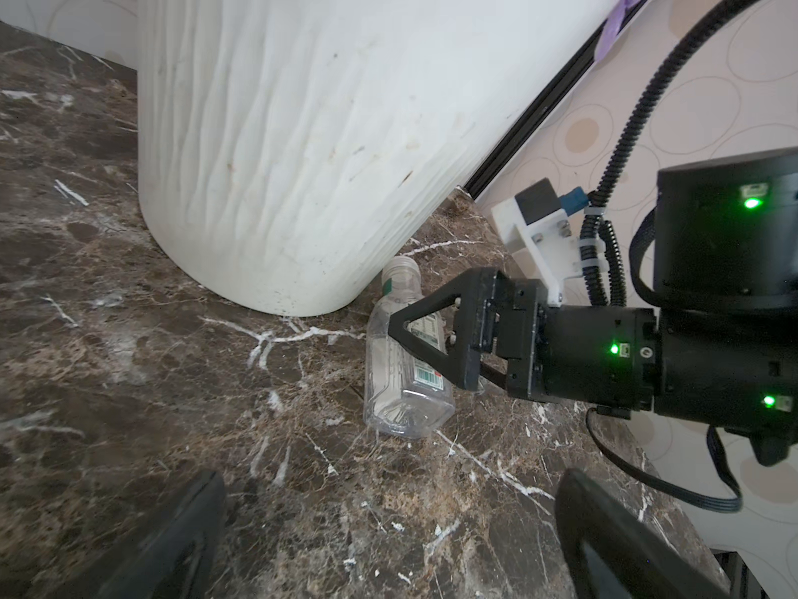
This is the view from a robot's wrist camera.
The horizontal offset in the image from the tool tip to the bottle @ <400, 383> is 1.1 centimeters to the right.
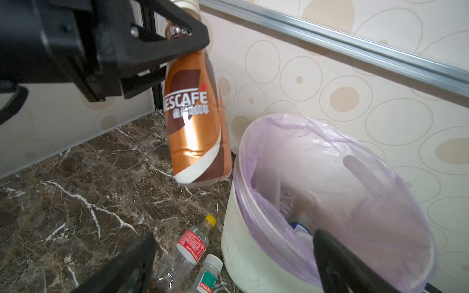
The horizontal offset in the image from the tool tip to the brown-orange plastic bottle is 3.0 centimeters to the left.
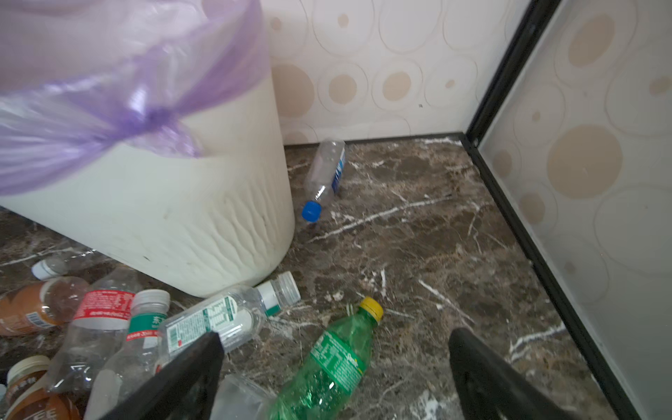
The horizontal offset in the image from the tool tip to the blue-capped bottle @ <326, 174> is 1.2 centimeters to the left.
